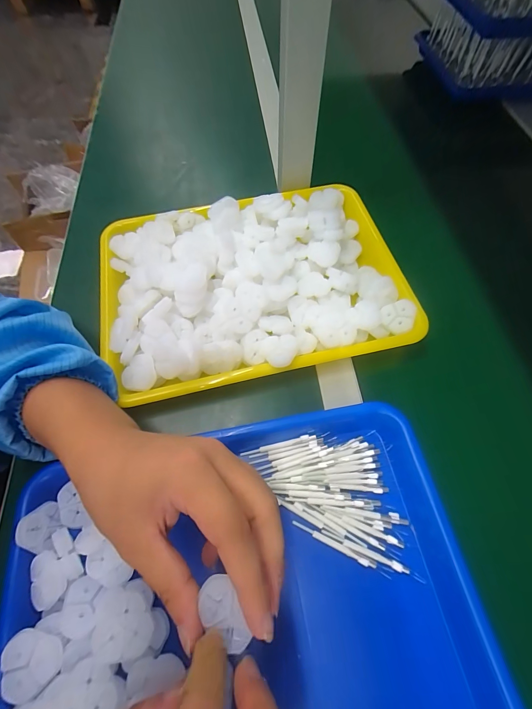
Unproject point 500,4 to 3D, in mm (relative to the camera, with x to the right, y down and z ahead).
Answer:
(374, -559, 494)

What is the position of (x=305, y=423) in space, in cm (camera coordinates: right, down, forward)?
(3.5, 6.1, 27.9)

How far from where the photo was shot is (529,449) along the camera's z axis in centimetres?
107.6

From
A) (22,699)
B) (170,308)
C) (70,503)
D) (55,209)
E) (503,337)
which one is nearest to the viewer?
(22,699)

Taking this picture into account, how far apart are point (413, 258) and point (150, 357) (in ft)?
3.012

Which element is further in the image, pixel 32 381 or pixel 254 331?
pixel 254 331

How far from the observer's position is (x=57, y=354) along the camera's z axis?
0.815 ft

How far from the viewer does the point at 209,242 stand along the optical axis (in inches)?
13.37

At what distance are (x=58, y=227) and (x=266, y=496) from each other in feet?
2.708

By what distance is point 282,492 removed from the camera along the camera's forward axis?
267 mm

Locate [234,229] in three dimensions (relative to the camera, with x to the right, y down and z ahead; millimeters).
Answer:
(-36, -141, 347)

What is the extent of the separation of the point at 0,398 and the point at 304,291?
279 mm

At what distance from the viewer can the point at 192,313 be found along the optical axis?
1.052ft

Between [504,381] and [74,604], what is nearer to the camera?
[74,604]

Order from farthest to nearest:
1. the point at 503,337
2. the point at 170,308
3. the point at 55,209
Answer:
the point at 503,337 > the point at 55,209 > the point at 170,308

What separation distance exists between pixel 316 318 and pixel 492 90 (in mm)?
623

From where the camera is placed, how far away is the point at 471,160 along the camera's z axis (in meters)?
0.681

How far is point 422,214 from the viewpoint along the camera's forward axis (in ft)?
2.719

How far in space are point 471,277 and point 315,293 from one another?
0.879m

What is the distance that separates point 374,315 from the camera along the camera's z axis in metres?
0.312

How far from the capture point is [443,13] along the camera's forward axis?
1.906 ft

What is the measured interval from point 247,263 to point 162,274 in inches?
3.68

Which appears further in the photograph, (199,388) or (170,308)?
(170,308)
